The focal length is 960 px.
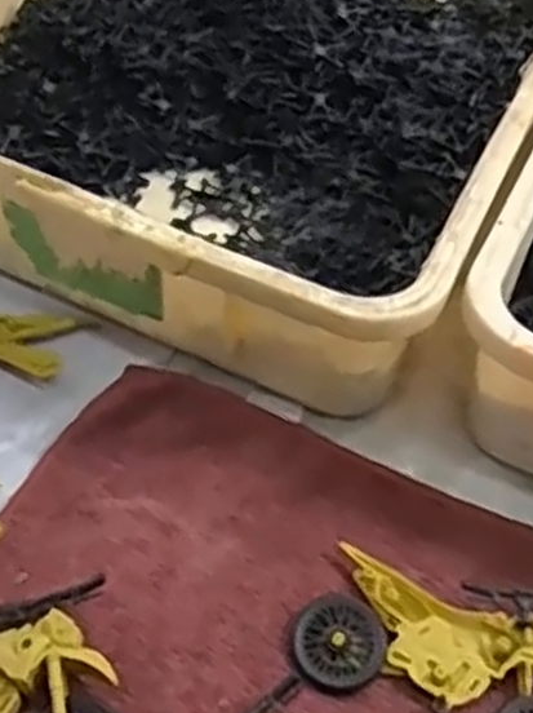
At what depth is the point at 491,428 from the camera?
0.464m

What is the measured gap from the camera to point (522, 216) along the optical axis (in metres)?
0.447

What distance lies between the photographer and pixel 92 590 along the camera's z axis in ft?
1.311

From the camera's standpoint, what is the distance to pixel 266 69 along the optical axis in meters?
0.589

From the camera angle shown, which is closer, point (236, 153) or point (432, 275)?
point (432, 275)

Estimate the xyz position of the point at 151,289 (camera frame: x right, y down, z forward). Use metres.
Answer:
(-0.058, -0.034, 0.482)

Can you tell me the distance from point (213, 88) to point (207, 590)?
32.1 cm

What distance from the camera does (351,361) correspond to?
45.1cm

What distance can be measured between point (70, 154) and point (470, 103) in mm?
246

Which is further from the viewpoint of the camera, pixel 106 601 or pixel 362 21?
pixel 362 21

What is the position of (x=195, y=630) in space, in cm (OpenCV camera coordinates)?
(-3.0, 11.3, 40.4)

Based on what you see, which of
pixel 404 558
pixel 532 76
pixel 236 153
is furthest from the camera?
pixel 236 153

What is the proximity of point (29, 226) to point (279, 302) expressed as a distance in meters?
0.160

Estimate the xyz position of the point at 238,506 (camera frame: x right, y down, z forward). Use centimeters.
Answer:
(-1.3, 6.9, 44.7)

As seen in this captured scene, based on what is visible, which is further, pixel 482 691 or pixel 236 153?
pixel 236 153

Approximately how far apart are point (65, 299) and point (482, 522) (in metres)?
0.241

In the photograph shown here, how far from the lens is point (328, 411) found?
0.485 meters

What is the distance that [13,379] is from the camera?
0.487 metres

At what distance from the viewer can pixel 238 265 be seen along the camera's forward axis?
1.367 ft

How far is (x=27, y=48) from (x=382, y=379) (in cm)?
31.5

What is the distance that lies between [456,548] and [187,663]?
13.2 cm

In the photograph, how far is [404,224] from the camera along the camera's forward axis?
1.767 ft

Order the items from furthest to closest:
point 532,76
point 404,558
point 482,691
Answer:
point 532,76
point 404,558
point 482,691
